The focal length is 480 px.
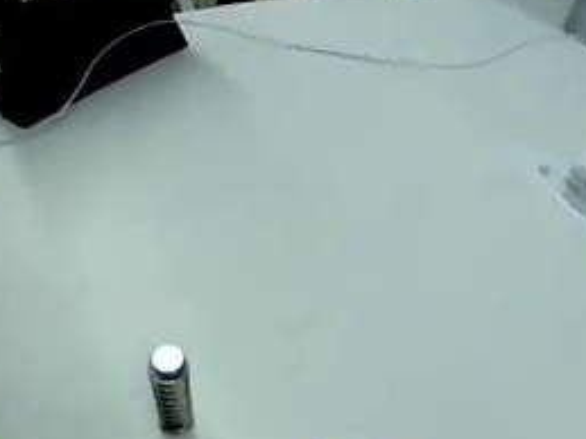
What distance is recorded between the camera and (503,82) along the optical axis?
0.547 meters

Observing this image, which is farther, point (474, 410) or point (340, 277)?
point (340, 277)

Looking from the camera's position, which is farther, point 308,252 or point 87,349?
point 308,252

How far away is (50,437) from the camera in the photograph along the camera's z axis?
18.4 centimetres

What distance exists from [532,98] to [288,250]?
1.375 ft

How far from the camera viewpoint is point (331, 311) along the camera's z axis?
264 mm

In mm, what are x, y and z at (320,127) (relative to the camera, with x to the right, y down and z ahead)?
(25, -78, 407)

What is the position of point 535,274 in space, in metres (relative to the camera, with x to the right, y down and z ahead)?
(0.174, 0.036, 0.305)

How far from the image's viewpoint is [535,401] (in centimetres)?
23.3

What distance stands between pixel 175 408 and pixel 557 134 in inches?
18.96

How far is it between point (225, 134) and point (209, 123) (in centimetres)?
2.3

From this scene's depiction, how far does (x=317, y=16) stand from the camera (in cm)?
63.6

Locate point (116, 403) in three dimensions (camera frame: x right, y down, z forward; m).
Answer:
(-0.081, 0.089, 0.204)

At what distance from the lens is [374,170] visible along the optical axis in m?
0.368

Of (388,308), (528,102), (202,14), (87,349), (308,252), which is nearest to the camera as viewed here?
(87,349)

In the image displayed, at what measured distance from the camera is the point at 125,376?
0.216 m

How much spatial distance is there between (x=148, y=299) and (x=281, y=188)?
0.428 feet

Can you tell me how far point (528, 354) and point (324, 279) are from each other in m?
0.137

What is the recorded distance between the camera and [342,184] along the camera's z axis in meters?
0.351

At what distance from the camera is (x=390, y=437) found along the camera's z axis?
0.211 metres

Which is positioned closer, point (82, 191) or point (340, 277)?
point (340, 277)

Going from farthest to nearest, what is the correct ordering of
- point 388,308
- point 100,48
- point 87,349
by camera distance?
point 100,48 → point 388,308 → point 87,349

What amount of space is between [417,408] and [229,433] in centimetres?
9.6
